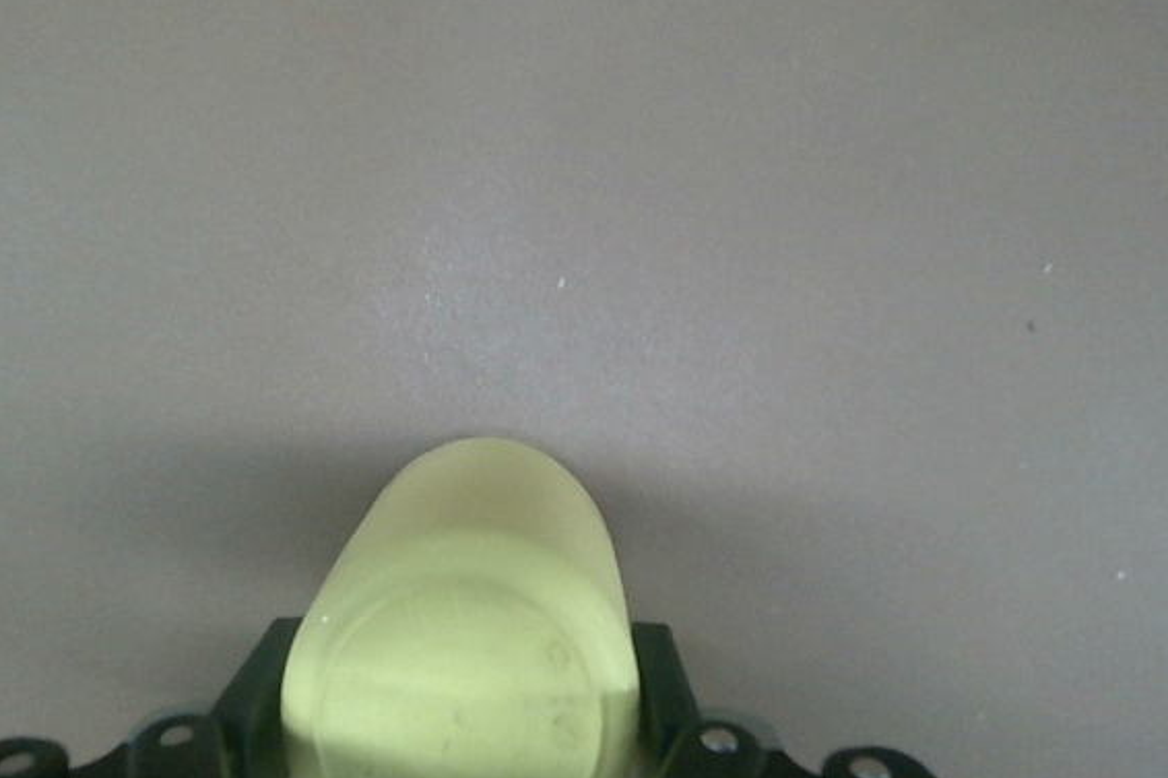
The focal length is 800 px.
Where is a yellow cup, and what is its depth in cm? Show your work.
Location: (463, 684)
Edges: (292, 652), (630, 652)
Apparent span = 630 - 292 = 338 px
True span: about 5.3 cm
Distance = focal length * true span / apparent span = 800 * 5.3 / 338 = 12.5 cm
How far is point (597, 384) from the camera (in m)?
0.21
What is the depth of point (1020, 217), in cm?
21.4
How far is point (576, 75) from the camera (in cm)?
21.6
